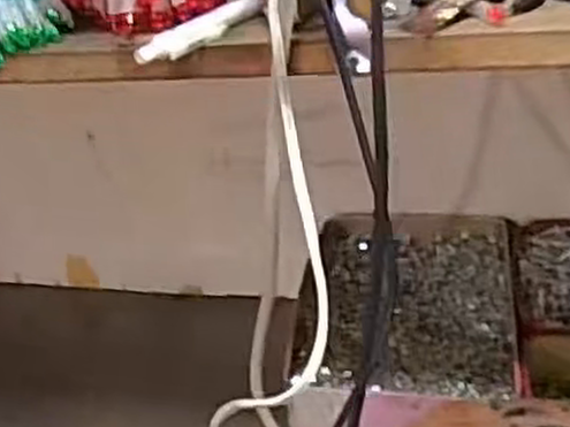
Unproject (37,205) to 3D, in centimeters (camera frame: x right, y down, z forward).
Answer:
(-22.0, -0.7, 79.3)

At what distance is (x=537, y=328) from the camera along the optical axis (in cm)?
57.5

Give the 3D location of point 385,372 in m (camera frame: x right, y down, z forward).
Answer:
(0.059, 0.098, 0.590)

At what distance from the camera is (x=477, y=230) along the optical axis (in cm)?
71.4

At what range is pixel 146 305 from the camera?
2.560ft

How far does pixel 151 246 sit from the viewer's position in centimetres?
78.2

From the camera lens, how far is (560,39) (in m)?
0.38

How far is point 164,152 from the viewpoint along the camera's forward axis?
2.504 feet

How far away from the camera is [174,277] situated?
0.78 meters

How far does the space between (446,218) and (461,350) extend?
13.9 cm

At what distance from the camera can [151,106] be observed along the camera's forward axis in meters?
0.75

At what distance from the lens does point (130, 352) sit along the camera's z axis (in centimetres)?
72.7

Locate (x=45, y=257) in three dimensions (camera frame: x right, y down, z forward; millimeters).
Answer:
(-217, 40, 811)
